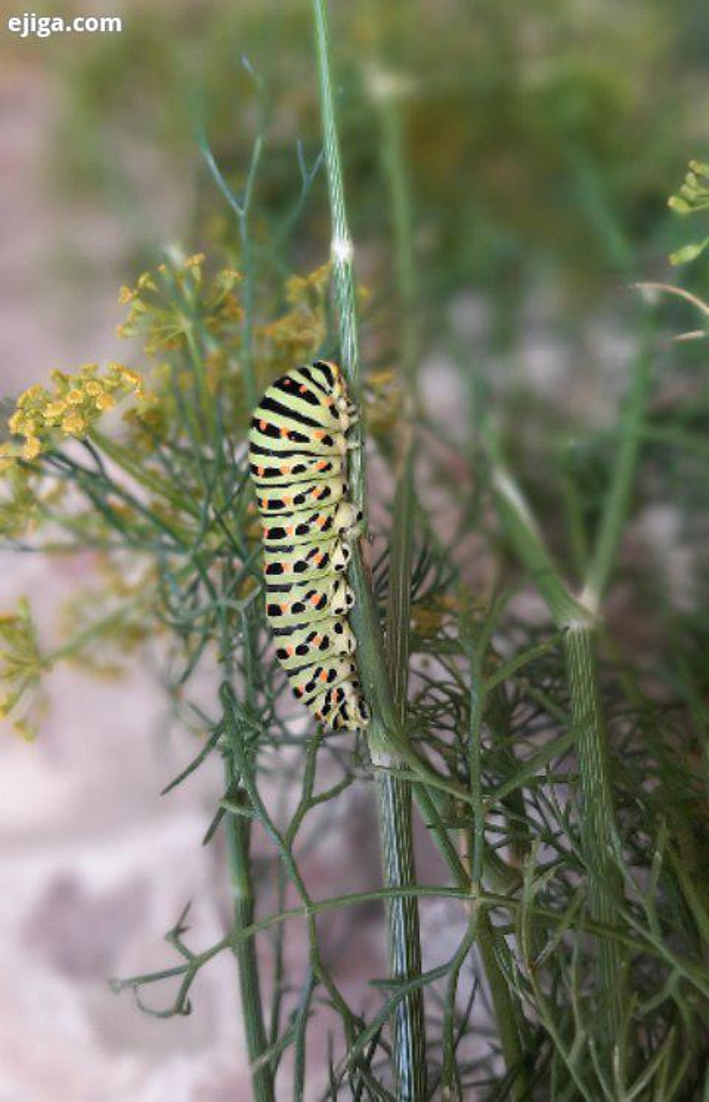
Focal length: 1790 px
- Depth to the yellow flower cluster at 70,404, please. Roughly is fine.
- 203mm
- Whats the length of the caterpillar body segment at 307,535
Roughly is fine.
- 42mm
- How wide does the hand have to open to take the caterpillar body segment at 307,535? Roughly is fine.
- 11mm
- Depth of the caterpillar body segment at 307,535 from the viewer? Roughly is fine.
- 206mm
